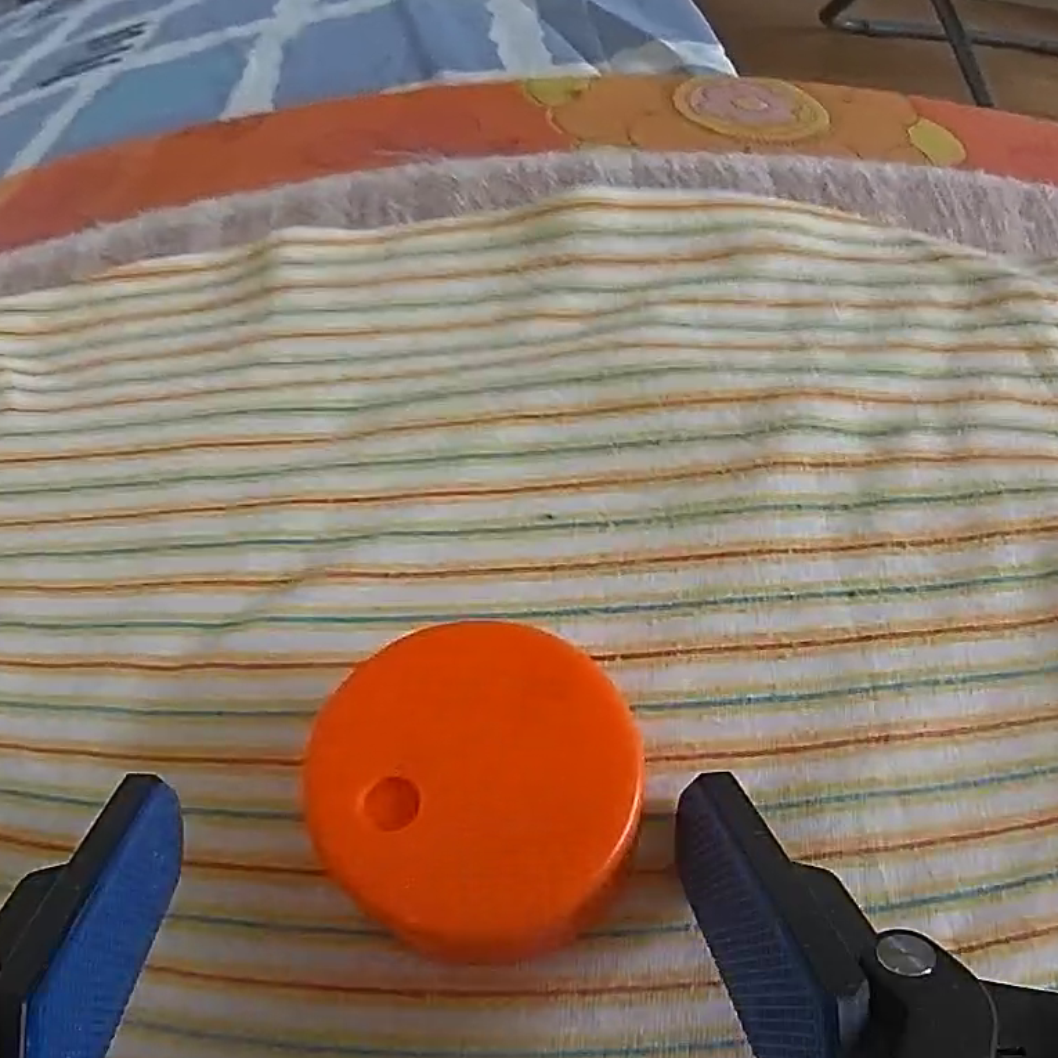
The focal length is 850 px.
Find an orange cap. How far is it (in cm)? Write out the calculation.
Location: (473, 776)
Opposite edges: (303, 791), (642, 791)
Size in pixels = 642 - 303 = 339 px
Real size ~ 4.4 cm
Distance from the camera = focal length * real size / size in pixels = 850 * 4.4 / 339 = 11.0 cm
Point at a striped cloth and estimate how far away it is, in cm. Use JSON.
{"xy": [988, 558], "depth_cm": 13.2}
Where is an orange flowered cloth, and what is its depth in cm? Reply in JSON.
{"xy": [20, 208], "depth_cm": 31.9}
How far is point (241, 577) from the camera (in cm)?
15.9
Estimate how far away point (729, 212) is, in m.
0.198
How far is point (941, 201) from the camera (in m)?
0.196
